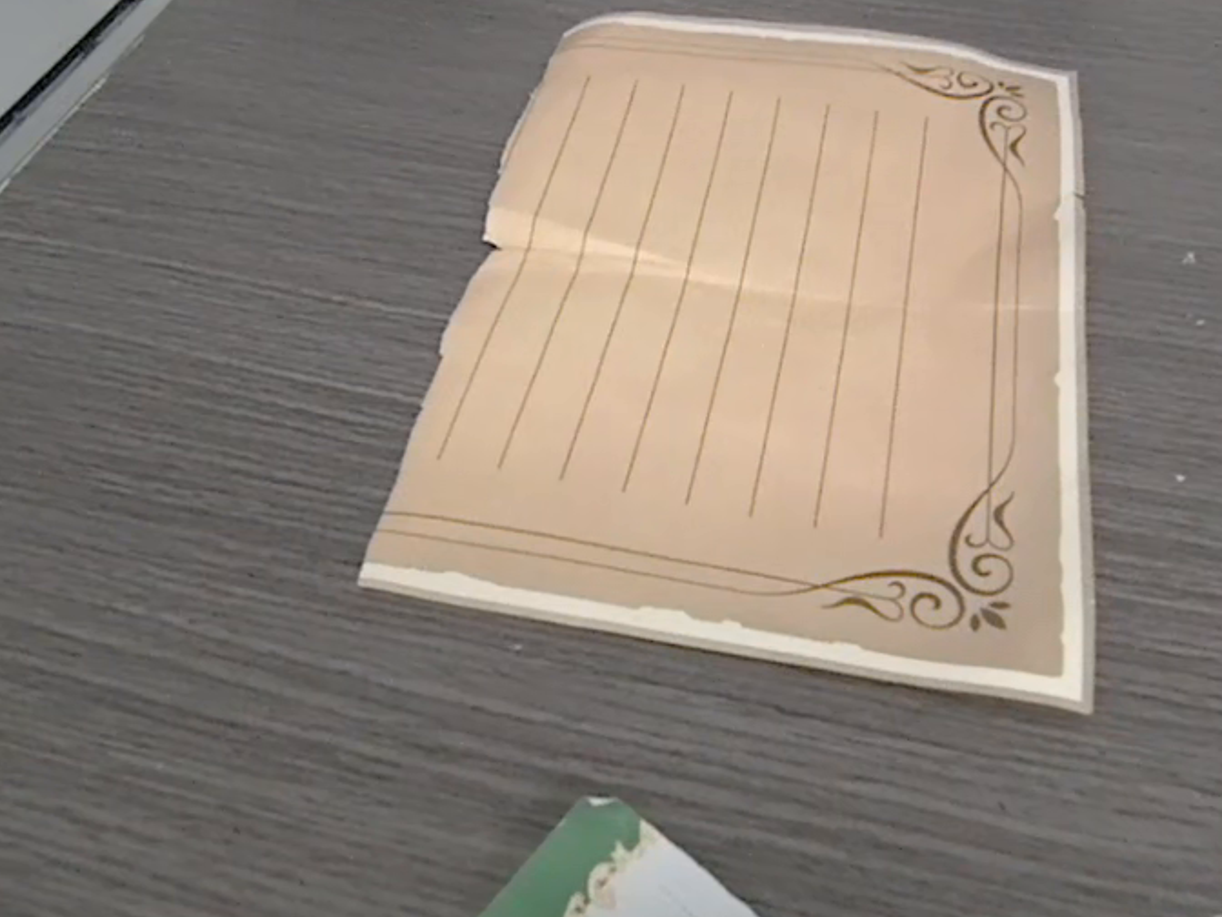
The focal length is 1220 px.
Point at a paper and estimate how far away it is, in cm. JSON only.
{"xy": [750, 423], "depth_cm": 23.6}
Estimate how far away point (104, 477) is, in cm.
22.8
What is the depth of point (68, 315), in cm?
25.9
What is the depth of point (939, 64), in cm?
31.7
